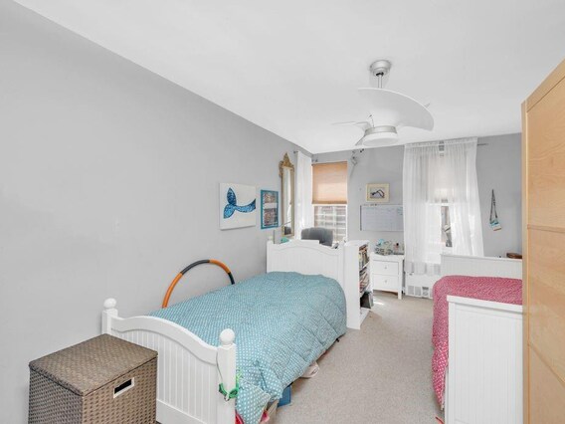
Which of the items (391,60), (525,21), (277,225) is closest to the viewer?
(525,21)

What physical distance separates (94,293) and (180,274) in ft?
2.19

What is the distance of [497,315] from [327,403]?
1291mm

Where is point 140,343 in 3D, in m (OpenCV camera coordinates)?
(-0.79, 0.74, 1.58)

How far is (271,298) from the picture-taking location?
8.00 ft

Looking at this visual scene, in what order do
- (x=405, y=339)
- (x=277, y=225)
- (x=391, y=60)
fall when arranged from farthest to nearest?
(x=277, y=225) > (x=405, y=339) > (x=391, y=60)

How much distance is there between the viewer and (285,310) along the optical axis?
7.10 ft

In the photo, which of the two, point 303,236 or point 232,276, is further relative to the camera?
point 303,236

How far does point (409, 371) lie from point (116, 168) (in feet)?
9.25

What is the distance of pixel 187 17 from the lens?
5.12 ft

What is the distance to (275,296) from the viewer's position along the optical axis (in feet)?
8.16

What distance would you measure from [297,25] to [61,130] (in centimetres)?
151

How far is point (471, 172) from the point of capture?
13.1ft

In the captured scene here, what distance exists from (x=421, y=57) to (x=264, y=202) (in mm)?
2235

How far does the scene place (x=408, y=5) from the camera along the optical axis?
56.7 inches

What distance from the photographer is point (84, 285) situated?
1757 millimetres

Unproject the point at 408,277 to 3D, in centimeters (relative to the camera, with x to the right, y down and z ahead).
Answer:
(199, 103, 439)

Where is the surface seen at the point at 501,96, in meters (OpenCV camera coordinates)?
(2.03, -1.07, 2.56)

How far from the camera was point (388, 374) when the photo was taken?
235 cm

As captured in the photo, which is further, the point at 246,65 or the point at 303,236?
the point at 303,236

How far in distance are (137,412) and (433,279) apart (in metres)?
4.21

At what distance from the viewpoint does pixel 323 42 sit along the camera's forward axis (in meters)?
1.76

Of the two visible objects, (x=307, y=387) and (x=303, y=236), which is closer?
(x=307, y=387)
